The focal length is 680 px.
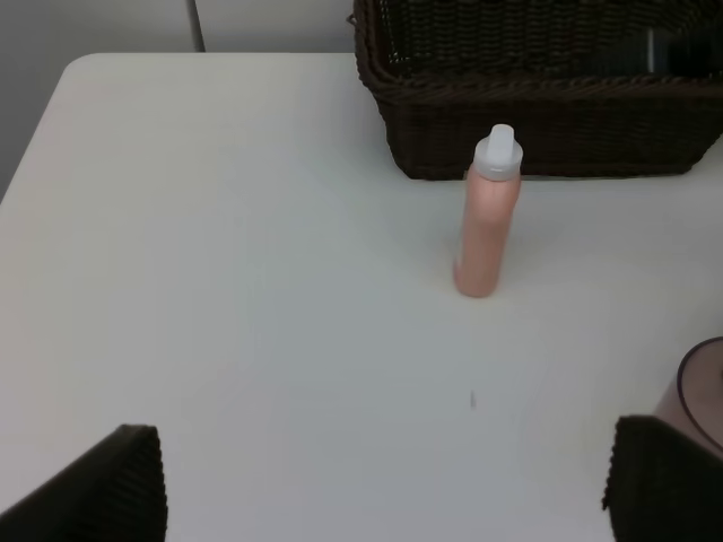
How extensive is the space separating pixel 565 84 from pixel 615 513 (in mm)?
391

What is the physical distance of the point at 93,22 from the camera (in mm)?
669

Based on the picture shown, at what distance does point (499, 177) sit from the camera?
0.393 meters

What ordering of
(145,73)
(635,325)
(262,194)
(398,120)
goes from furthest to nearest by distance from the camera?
(145,73), (262,194), (398,120), (635,325)

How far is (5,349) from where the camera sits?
1.436 feet

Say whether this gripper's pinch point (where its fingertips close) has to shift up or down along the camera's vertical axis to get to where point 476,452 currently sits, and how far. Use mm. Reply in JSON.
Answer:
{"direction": "down", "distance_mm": 71}

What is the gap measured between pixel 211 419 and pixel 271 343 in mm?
62

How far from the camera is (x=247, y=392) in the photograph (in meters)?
0.418

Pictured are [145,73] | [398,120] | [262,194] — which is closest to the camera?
[398,120]

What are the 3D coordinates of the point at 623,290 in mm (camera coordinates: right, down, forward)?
(174, 11, 470)

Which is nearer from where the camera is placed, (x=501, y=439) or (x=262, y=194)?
(x=501, y=439)

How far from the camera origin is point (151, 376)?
1.395ft

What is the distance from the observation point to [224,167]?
0.553 metres

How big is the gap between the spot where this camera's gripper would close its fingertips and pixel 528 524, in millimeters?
275

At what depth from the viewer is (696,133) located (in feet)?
1.633

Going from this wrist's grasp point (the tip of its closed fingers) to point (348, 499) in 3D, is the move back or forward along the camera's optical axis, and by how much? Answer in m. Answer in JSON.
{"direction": "forward", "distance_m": 0.250}

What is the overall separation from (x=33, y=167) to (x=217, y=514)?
33.6 cm

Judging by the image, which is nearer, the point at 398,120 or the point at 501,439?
the point at 501,439

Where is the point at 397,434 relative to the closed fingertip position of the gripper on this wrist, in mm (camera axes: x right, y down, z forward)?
(14, 63, 275)

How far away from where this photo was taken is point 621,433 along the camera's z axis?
0.383 feet

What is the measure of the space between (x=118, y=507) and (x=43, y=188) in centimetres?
49.4

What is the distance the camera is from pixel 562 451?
0.393 meters

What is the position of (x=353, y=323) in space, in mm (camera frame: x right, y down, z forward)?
(-10, 32, 452)

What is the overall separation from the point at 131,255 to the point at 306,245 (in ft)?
0.407

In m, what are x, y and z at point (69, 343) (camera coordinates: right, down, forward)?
(-0.190, 0.044, 0.441)

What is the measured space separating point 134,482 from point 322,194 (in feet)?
1.432

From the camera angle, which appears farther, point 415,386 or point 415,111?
point 415,111
